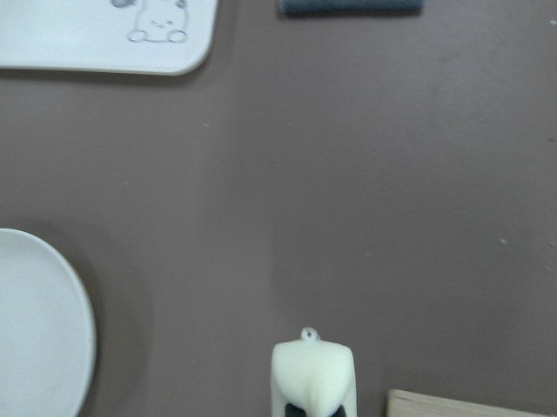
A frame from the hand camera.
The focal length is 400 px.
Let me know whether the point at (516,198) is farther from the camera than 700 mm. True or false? False.
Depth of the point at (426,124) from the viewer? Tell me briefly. Measured from the camera, the point at (426,124) is 31.3 cm away.
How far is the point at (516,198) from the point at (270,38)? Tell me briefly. Between the point at (516,198) and the point at (270,38), the distance is 23.8 cm.
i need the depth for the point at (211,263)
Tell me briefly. Relative to the camera, the point at (211,263) sits at a depth of 33.2 cm.
